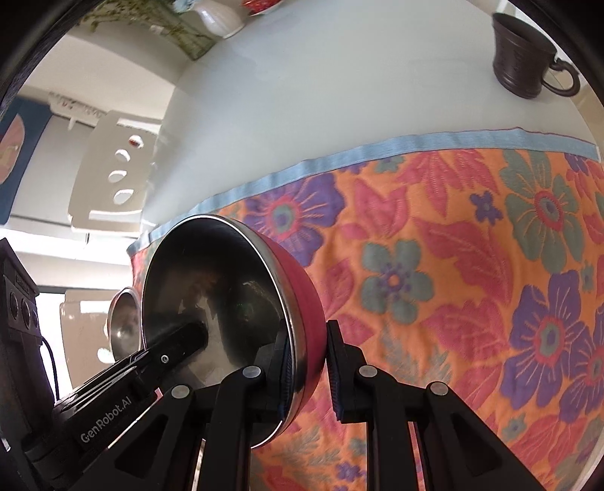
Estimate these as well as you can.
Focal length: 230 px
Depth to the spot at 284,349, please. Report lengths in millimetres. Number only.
88

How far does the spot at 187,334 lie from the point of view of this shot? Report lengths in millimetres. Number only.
134

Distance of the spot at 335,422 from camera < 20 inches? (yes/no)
Yes

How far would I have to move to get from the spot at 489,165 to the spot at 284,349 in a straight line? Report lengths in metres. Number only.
0.216

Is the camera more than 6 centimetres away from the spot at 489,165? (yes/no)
Yes

